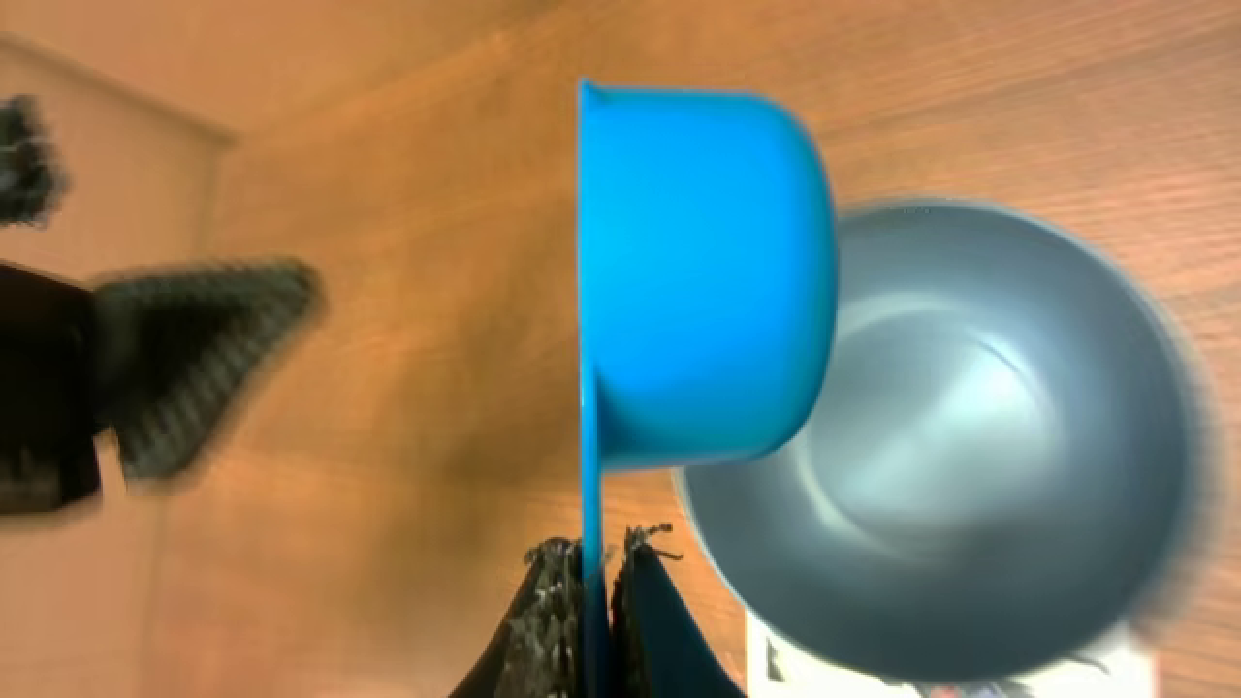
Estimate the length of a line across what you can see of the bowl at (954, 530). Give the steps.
Physical size ≈ 15.7 cm
Opposite edges: (833, 659), (1094, 253)
Size in the image = sqrt((1094 - 833)^2 + (659 - 253)^2) = 483 px
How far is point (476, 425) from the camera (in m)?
0.46
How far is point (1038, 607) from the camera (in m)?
0.21
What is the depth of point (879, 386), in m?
0.28
